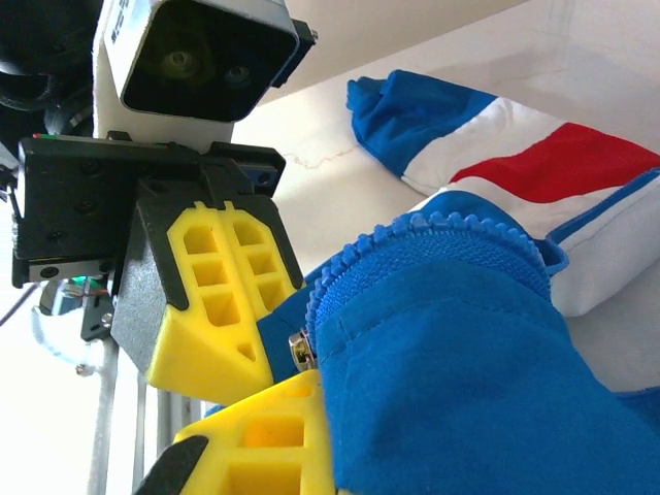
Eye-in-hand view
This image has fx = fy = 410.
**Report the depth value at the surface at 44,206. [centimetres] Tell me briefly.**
In camera coordinates, the surface at 44,206 has a depth of 11.8 cm.

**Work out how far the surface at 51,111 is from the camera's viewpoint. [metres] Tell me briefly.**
From the viewpoint of this photo, the surface at 51,111 is 0.178 m away.

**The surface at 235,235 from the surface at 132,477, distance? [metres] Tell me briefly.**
The surface at 132,477 lies at a distance from the surface at 235,235 of about 0.260 m.

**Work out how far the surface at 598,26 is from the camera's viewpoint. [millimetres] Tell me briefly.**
The camera sees the surface at 598,26 at a depth of 526 mm.

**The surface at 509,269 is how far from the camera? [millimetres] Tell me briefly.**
The depth of the surface at 509,269 is 71 mm.

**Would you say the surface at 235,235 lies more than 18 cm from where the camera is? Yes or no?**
no

